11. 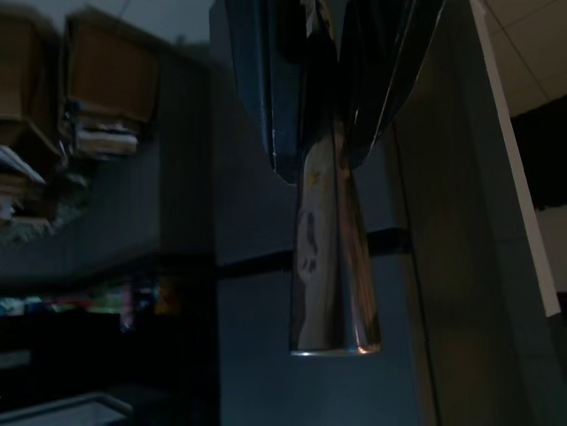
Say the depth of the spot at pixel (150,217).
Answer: Approximately 33.6 inches
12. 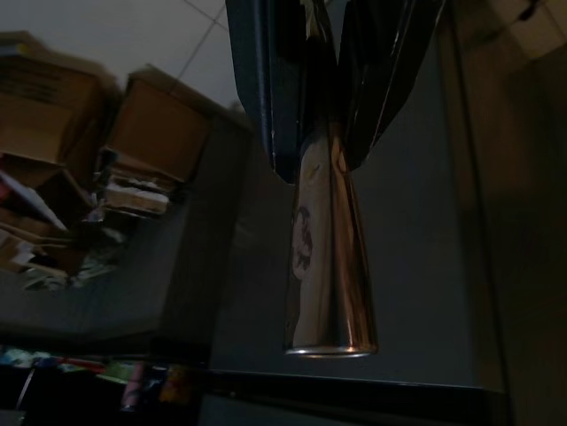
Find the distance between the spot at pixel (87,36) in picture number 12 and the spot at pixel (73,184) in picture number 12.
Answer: Approximately 14.7 inches
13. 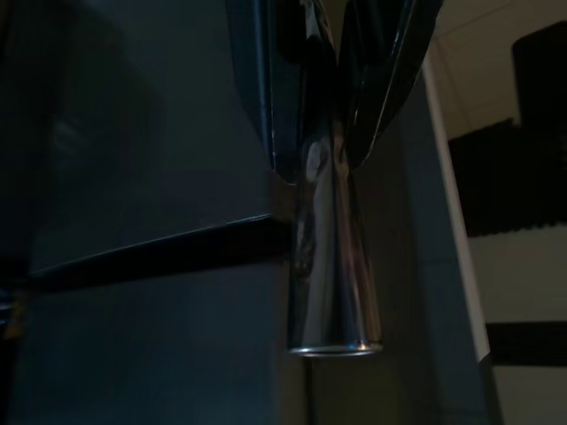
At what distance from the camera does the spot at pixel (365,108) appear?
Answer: Approximately 3.0 inches
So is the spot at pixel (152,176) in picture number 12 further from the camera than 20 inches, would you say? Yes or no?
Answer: Yes
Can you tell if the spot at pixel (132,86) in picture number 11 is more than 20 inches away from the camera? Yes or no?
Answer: Yes
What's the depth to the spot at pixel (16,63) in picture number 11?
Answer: Approximately 35.6 inches
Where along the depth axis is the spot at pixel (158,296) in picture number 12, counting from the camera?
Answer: Approximately 35.2 inches
